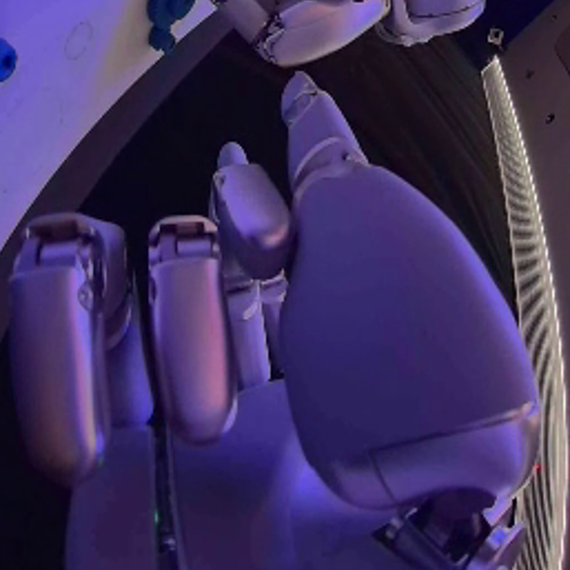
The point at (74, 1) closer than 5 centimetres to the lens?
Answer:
no
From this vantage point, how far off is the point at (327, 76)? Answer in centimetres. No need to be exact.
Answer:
93
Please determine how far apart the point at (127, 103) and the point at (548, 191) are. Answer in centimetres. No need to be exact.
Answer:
211
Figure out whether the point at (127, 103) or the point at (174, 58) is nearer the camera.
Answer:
point at (127, 103)
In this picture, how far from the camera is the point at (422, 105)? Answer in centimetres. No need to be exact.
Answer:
130
